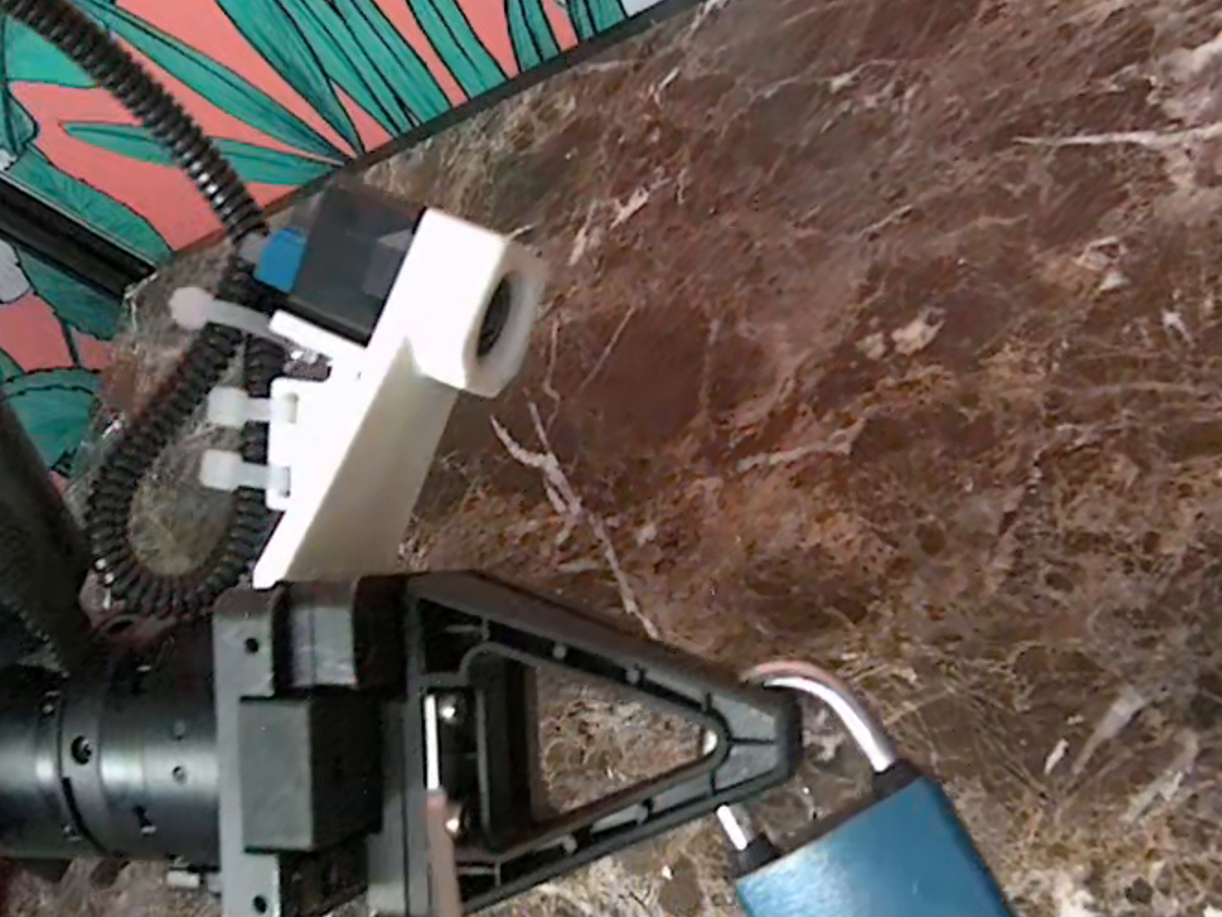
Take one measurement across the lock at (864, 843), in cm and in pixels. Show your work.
Actual span ≈ 4.2 cm
Edge pixels: (746, 909), (946, 799)
Apparent span = √((946 - 746)² + (909 - 799)²) = 228 px
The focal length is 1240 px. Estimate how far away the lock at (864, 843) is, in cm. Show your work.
Depth = focal length · actual span / apparent span = 1240 · 4.2 / 228 = 22.8 cm
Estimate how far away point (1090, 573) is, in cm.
31.2
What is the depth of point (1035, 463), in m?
0.333
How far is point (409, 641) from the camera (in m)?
0.248
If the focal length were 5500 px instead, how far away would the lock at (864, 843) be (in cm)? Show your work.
Depth = focal length · actual span / apparent span = 5500 · 4.2 / 228 = 101.3 cm
